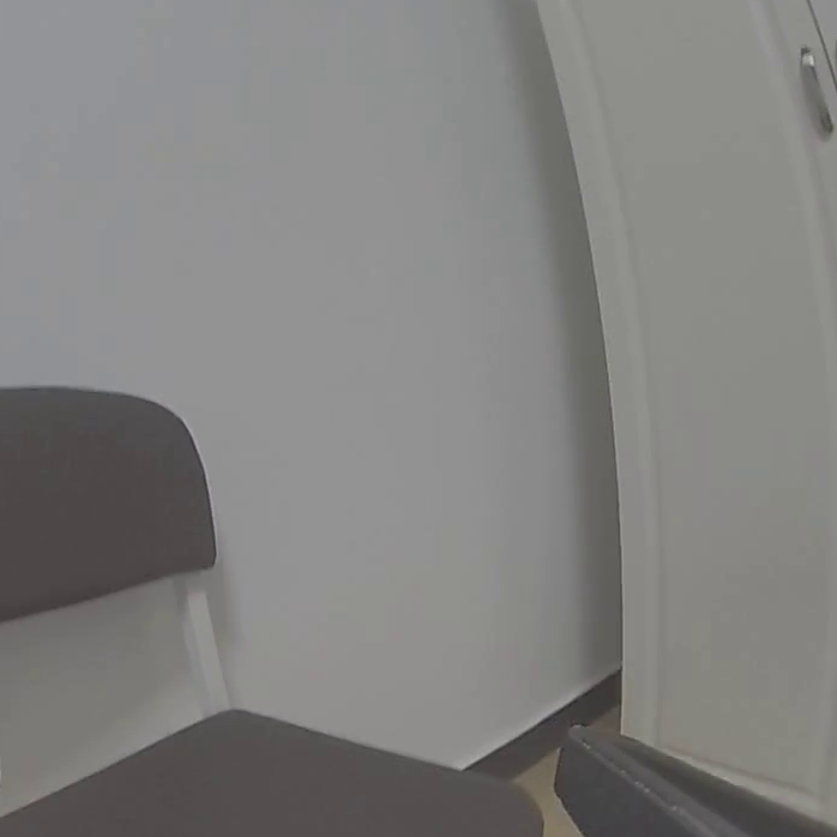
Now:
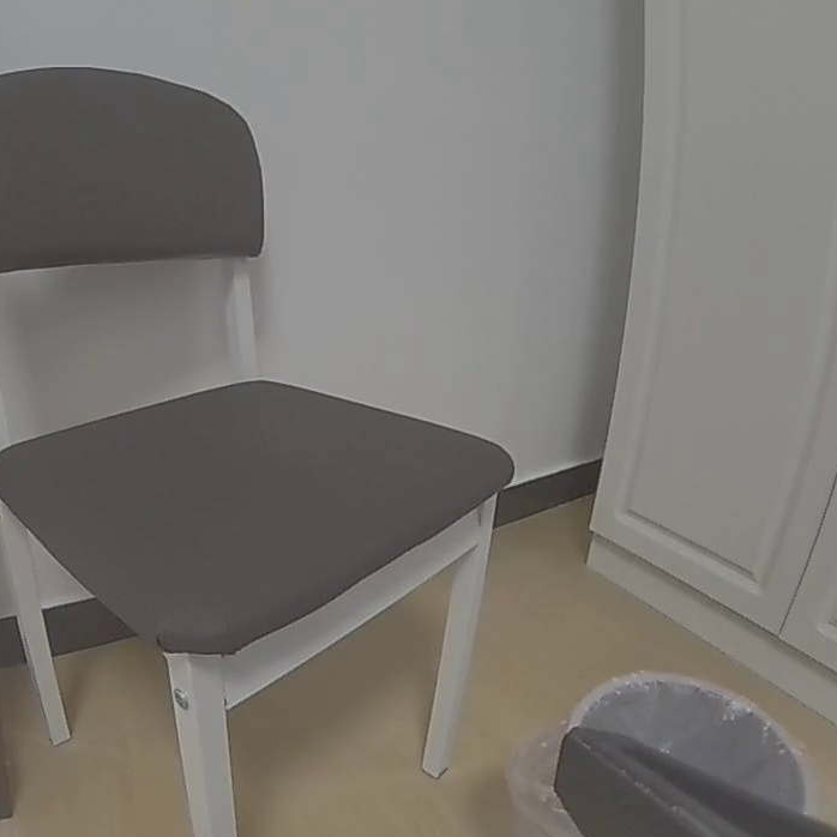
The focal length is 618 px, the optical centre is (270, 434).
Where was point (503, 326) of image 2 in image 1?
[488, 572]
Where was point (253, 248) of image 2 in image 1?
[207, 561]
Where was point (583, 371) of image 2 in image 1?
[578, 592]
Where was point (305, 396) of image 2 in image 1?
[284, 736]
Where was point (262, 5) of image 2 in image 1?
[187, 284]
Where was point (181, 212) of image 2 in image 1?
[118, 545]
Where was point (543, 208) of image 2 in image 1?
[510, 438]
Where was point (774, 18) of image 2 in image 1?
[721, 205]
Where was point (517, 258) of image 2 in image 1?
[492, 497]
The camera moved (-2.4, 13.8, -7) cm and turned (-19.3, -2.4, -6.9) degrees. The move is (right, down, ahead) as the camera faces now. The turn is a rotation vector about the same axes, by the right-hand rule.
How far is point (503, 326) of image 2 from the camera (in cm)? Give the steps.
Same point in image 1: (488, 572)
Lens distortion: too large to triangulate
Depth ≈ 111.1 cm
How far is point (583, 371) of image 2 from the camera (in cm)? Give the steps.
Same point in image 1: (578, 592)
Lens distortion: too large to triangulate
Depth ≈ 125.9 cm
